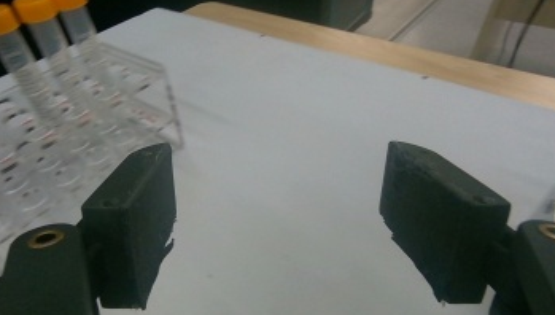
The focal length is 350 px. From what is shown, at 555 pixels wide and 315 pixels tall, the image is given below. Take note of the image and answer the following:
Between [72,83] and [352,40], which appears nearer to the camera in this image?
[72,83]

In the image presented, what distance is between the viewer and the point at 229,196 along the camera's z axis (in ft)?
0.806

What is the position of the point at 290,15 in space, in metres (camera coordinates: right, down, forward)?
(0.049, -0.579, 1.435)

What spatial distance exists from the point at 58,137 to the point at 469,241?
0.206 metres

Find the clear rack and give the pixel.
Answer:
[13, 155]

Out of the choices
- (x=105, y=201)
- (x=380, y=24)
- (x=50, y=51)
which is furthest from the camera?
(x=380, y=24)

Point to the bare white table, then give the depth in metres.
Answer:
(299, 123), 0.306 metres

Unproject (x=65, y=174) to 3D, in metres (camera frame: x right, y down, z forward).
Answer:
(-0.141, 0.011, 0.220)

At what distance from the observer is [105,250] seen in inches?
2.72

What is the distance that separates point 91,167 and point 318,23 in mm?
1419

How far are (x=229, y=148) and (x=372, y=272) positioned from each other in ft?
0.475

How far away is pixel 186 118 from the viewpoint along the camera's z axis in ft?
1.031

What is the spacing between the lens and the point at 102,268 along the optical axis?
0.069 meters

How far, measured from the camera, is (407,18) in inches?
85.04

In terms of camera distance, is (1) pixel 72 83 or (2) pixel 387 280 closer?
(2) pixel 387 280

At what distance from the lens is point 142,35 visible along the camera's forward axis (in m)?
0.450

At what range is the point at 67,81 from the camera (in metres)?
0.234

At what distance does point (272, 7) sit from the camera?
1.413 m

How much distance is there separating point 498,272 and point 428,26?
2.289 m
